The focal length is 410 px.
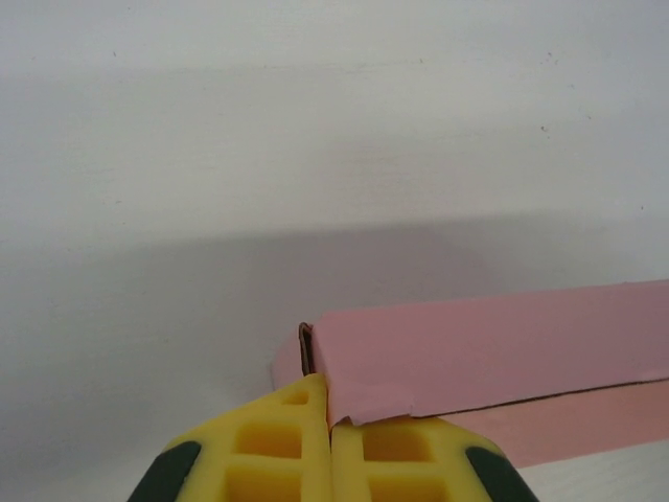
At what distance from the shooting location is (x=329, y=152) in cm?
23.9

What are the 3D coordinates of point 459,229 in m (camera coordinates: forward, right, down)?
(0.239, 0.075, -0.013)

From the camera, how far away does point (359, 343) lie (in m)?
0.091

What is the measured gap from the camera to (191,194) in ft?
0.699

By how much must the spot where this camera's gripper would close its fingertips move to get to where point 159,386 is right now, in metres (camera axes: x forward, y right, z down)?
(0.085, -0.077, 0.025)

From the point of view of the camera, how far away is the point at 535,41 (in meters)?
0.314

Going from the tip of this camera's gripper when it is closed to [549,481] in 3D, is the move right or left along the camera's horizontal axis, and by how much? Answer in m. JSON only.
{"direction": "right", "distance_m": 0.104}

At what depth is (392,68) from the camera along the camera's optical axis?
0.274 metres

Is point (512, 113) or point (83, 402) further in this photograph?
point (512, 113)

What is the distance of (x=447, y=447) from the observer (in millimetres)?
63

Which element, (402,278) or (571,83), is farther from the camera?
(571,83)

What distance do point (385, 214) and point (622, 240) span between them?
0.160m

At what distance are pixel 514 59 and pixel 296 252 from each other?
0.751 feet

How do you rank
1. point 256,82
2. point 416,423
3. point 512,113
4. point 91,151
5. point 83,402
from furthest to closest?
point 512,113
point 256,82
point 91,151
point 83,402
point 416,423

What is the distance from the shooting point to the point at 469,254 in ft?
0.769

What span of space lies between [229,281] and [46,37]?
0.178 meters

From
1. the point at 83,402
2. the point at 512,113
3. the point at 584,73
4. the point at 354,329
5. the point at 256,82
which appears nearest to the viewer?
the point at 354,329

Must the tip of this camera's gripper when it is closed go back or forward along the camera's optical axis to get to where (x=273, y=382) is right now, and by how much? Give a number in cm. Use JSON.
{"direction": "forward", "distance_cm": 9.5}

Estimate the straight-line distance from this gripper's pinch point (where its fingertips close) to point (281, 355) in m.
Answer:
0.097

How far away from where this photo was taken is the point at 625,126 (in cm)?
30.0

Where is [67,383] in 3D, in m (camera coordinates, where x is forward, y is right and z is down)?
(0.172, -0.112, 0.056)

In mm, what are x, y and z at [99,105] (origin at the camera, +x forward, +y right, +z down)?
(221, -126, -79)

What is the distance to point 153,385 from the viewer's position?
17.8 cm

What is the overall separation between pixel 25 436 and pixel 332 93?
0.760 ft

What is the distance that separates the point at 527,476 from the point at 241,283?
16.7cm

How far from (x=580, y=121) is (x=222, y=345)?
0.940 ft

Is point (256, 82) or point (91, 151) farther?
point (256, 82)
